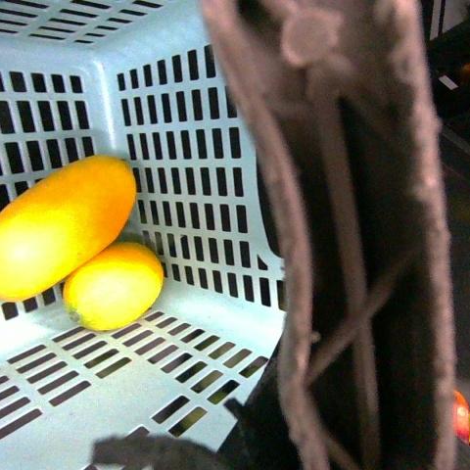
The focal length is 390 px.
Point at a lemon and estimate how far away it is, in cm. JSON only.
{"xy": [115, 285], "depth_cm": 27.6}
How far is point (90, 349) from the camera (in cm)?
27.7
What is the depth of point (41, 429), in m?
0.213
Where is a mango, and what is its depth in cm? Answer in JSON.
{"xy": [56, 241], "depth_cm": 23.6}
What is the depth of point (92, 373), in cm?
25.4
